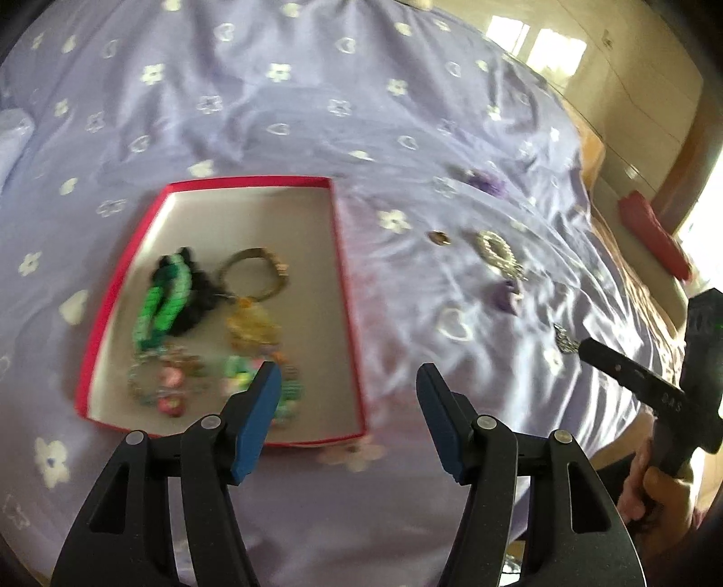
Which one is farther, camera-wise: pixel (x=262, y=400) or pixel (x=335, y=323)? pixel (x=335, y=323)
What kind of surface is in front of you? A lilac cloth with flowers and hearts
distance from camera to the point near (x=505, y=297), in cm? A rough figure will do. approx. 28 cm
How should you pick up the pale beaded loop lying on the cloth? Grip it gently and lift it slowly so that its string doesn't snap or snag on the cloth.
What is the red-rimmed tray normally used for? It's used for holding or carrying small items together.
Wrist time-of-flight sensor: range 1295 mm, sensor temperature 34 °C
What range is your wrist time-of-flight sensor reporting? 1295 mm
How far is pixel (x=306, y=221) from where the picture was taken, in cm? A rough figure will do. approx. 29 cm
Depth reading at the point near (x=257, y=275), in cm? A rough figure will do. approx. 24 cm
